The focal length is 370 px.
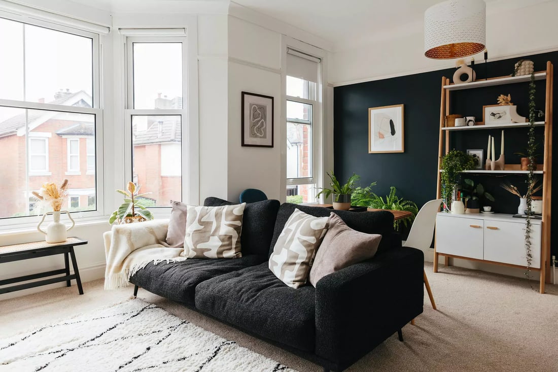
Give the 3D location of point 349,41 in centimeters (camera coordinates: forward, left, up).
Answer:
(518, -98, 200)

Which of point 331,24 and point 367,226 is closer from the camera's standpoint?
point 367,226

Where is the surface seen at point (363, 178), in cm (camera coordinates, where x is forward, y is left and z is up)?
(518, -118, 11)

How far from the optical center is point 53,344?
238 centimetres

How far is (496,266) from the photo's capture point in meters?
4.07

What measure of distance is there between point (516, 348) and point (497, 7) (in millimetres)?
3439

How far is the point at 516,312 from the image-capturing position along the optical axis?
9.77 ft

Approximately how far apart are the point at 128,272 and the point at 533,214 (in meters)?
3.76

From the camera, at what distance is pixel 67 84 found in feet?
12.4

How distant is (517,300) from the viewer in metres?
3.26

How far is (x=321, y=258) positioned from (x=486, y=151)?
9.38ft

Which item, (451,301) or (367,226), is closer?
(367,226)

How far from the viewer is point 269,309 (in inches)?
80.3

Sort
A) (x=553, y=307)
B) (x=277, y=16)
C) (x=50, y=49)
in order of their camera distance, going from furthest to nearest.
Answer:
1. (x=277, y=16)
2. (x=50, y=49)
3. (x=553, y=307)

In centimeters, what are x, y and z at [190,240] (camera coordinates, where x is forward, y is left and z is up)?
(306, 73, -45)

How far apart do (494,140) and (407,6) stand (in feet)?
5.70

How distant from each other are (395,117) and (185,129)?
265 centimetres

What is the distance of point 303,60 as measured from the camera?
5.02 m

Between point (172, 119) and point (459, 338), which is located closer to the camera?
point (459, 338)

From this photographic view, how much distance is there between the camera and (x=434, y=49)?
2.83m

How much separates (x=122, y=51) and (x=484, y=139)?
13.4ft

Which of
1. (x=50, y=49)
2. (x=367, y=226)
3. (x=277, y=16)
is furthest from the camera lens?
(x=277, y=16)

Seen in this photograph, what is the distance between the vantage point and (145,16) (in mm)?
3975
